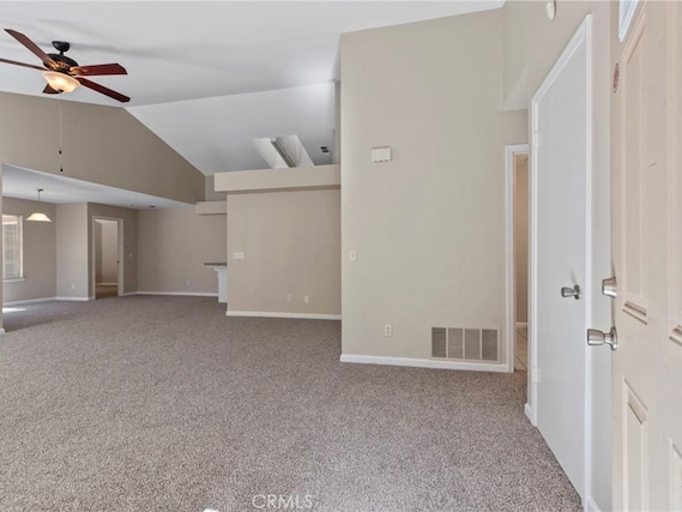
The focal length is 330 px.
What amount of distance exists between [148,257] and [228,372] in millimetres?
7930

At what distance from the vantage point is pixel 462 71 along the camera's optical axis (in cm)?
319

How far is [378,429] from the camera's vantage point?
6.95 ft

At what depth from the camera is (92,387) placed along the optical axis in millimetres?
2805

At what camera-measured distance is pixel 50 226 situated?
8288mm

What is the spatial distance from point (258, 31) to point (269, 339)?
3601mm

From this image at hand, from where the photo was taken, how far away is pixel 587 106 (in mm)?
1476

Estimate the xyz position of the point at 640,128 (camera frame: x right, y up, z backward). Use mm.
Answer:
(598, 253, -663)

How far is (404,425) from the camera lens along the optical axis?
2.18 m

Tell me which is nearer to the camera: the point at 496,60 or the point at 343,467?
the point at 343,467

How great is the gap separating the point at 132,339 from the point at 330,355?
270 cm

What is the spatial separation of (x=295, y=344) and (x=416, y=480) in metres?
2.70

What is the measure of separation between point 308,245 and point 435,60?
358 centimetres

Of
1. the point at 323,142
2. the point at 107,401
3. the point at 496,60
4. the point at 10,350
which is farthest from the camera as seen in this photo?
the point at 323,142

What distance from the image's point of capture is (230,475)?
1.69 metres

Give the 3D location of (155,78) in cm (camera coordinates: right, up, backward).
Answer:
(-266, 254, -478)

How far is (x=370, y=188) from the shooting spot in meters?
3.42

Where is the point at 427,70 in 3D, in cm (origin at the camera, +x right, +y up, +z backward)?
(85, 183, -327)

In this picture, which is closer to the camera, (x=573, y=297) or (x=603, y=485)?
(x=603, y=485)

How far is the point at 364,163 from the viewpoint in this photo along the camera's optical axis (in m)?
3.43

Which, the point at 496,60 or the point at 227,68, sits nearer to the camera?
the point at 496,60

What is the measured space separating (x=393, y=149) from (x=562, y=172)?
1840 millimetres

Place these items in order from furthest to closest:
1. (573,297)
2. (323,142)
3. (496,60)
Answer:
(323,142), (496,60), (573,297)
